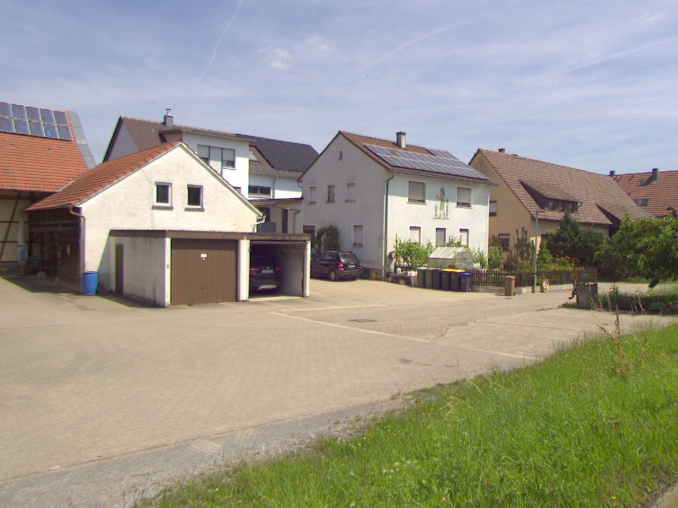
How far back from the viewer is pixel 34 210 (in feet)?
93.2

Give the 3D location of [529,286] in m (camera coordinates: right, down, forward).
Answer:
(9.76, 1.59, 27.37)

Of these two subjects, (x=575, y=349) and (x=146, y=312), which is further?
(x=146, y=312)

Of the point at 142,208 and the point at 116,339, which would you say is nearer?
the point at 116,339

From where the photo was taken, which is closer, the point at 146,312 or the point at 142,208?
the point at 146,312

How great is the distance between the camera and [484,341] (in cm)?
1221

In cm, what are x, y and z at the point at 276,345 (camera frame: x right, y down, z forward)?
(-127, 182, 1121)

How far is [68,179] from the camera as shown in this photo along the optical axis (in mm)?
31846

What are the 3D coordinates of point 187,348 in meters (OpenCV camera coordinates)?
(-2.95, 1.79, 10.73)

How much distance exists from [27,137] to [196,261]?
72.0 feet

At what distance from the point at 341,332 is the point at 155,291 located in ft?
27.7

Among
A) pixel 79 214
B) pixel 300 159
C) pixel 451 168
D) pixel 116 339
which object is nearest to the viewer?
pixel 116 339

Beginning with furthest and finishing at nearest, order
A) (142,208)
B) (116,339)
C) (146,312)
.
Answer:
(142,208) → (146,312) → (116,339)

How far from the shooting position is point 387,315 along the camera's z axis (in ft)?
56.8

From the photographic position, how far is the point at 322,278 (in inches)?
1339

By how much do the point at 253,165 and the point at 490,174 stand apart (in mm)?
19986

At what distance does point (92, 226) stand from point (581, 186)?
152 ft

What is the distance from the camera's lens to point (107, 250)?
22.8 meters

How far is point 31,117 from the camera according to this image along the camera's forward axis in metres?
35.6

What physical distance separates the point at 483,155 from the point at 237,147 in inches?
828

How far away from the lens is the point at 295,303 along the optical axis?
20116mm

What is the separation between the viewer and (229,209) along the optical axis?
26.2 metres

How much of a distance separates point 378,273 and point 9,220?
70.1ft
